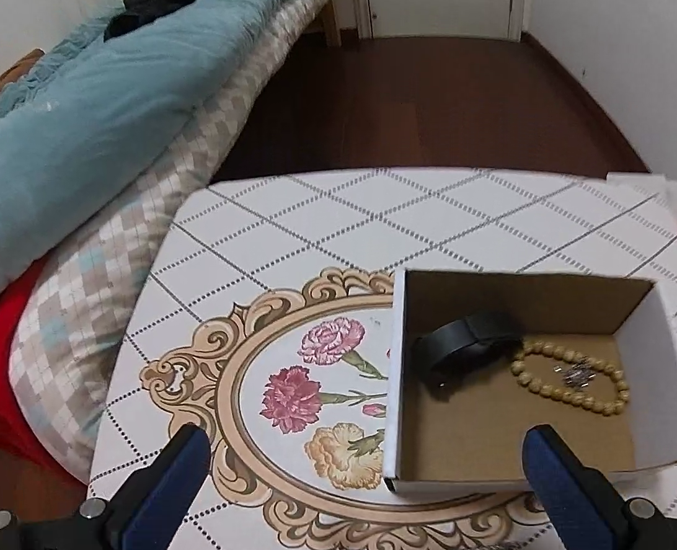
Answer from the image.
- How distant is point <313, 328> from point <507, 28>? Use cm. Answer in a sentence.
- Between point <507, 28> and point <313, 328>, the distance is 223.6 cm.
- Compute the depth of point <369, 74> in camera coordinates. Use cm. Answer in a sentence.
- Seen from the camera, point <369, 74> lies at a depth of 150.8 cm.
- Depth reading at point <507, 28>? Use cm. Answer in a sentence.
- The distance from the camera to point <507, 28> comes out to 168.0 cm.
